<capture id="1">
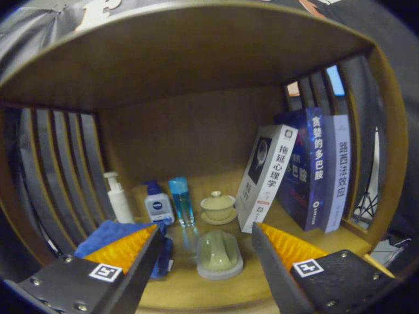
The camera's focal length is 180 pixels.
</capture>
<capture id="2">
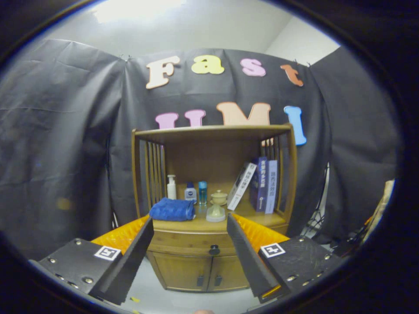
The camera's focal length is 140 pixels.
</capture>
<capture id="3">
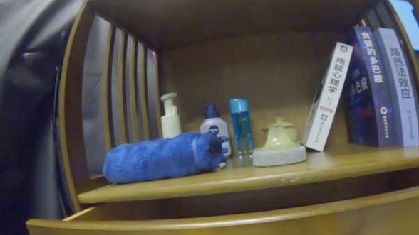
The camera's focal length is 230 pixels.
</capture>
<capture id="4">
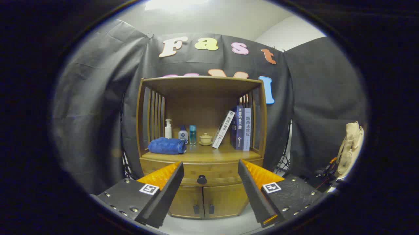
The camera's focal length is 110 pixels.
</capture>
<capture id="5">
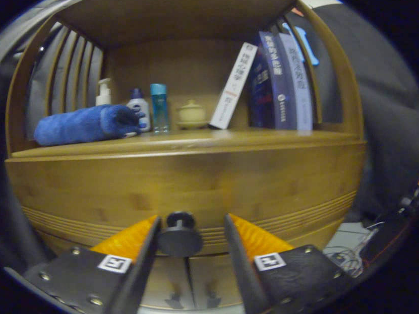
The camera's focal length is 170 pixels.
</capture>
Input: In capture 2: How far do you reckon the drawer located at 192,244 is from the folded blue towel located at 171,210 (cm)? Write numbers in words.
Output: Sixteen centimetres
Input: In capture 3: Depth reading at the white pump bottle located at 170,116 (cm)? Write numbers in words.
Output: Fifty-one centimetres
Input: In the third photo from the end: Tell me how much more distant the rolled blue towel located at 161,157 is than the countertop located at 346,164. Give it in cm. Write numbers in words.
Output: Eight centimetres
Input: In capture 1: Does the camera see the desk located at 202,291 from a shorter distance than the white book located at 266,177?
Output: Yes
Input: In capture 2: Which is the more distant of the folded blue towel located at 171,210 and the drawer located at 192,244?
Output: The folded blue towel
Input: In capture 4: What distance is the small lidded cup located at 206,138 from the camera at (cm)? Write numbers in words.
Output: Sixty-three centimetres
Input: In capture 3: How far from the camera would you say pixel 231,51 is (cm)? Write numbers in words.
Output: Sixty centimetres
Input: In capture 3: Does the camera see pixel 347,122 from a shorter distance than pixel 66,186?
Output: Yes
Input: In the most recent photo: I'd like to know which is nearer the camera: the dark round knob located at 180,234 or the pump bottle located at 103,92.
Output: The dark round knob
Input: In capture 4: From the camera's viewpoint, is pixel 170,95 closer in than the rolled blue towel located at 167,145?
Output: No
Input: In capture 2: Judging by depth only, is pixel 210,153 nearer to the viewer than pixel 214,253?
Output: No
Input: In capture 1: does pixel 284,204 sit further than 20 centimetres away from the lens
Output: Yes
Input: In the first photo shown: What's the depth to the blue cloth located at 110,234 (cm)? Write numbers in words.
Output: Twenty-seven centimetres
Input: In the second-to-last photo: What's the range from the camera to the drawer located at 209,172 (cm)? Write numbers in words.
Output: Thirty-seven centimetres
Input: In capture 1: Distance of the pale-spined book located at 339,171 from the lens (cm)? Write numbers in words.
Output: Twenty-three centimetres
